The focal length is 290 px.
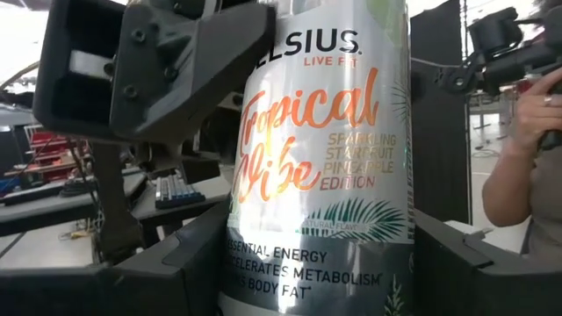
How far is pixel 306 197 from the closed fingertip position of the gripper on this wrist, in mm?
42

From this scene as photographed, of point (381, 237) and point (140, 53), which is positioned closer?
point (381, 237)

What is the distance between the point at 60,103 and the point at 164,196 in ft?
3.00

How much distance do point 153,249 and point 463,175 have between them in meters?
2.46

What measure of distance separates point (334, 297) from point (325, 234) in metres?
0.01

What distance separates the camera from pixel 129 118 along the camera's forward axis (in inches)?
4.53

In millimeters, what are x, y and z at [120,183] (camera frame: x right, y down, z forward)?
(-301, 43, 523)

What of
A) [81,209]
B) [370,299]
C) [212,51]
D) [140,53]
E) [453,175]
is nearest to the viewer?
[370,299]

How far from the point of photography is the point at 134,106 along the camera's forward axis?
116 millimetres

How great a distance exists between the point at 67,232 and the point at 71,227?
0.299 feet

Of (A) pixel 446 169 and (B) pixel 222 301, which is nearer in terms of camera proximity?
(B) pixel 222 301

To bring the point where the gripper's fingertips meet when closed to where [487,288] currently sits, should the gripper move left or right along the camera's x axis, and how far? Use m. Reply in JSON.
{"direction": "right", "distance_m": 0.031}

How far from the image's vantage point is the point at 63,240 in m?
3.11

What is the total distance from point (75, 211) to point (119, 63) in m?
0.95

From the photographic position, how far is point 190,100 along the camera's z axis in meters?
0.10

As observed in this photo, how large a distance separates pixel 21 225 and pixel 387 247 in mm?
1097

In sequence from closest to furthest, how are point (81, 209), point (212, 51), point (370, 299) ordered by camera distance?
point (370, 299) < point (212, 51) < point (81, 209)

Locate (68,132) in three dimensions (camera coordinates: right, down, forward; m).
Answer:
(-0.090, -0.012, 0.117)

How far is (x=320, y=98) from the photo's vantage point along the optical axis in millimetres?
73

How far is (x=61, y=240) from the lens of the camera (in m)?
3.12

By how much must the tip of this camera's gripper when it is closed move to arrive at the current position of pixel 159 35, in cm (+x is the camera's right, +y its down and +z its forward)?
(-6.3, -7.2, 1.1)

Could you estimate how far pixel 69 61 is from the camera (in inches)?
4.66

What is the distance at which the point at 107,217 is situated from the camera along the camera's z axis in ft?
1.71

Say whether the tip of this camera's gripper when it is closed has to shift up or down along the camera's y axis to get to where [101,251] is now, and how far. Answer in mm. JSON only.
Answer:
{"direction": "down", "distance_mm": 152}

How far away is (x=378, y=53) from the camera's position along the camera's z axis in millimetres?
77

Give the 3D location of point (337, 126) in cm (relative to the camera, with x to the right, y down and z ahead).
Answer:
(1.4, -0.8, 7.1)

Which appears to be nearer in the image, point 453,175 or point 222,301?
point 222,301
